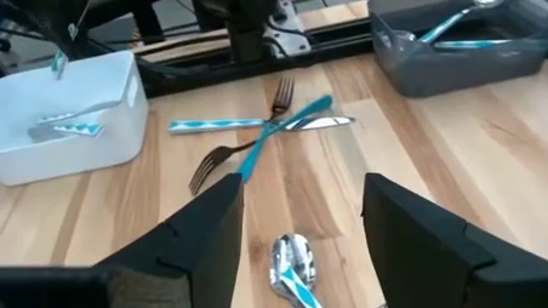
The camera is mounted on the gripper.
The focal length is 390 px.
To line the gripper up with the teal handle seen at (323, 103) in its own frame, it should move 54 mm right and 93 mm down.
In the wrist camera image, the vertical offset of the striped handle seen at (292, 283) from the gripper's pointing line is 168 mm down.
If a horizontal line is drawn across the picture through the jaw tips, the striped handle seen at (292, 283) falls below it.
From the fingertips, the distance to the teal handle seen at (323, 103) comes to 378 mm.
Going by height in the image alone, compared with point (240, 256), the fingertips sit higher.
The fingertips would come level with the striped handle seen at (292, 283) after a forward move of 145 mm.
